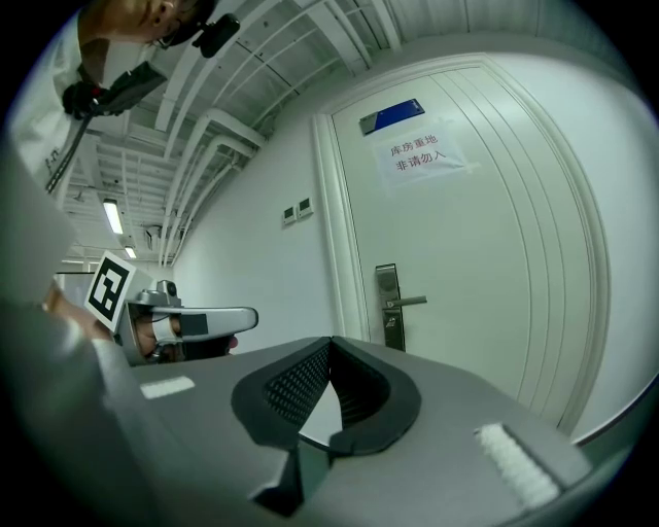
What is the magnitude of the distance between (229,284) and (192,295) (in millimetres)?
1796

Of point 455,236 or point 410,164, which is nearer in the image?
point 455,236

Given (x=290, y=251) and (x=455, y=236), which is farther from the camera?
(x=290, y=251)

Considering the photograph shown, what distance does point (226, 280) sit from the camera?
121.6cm

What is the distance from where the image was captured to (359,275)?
58.1 cm

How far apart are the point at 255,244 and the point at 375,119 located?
0.963 m

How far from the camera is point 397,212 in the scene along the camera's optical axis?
510 mm

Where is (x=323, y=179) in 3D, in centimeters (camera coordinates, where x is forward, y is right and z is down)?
(65.2, -3.3, -36.7)

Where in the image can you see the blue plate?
(391, 117)

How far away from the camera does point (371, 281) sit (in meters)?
0.559

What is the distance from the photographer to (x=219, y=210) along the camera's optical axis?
1395mm

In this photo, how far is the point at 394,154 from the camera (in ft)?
1.670

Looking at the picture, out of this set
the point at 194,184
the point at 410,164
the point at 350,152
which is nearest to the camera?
the point at 410,164

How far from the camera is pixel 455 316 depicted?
0.398m

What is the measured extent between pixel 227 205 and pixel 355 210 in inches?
52.84

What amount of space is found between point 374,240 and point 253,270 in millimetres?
791

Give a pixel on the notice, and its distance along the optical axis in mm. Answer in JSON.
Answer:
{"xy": [418, 154], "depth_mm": 461}

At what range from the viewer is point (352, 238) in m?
0.599

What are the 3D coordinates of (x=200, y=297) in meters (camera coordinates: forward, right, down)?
(1.759, -1.820, 0.515)
